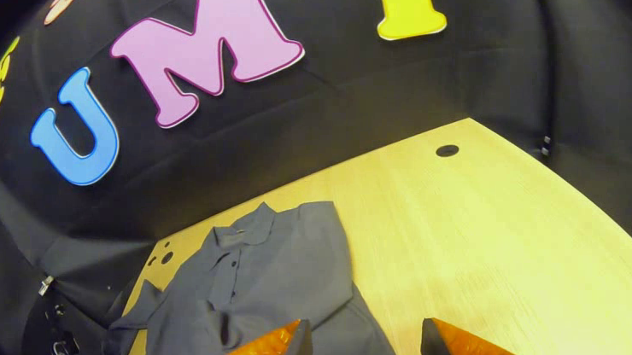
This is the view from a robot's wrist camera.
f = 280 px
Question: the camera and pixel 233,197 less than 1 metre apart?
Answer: Yes.

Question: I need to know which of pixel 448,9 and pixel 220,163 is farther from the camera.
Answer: Pixel 220,163.

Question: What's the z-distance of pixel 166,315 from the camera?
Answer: 0.466 metres.

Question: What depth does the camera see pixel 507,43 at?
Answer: 0.474 metres.

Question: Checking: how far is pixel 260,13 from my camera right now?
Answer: 0.433 metres.

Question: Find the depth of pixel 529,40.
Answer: 0.440 metres.

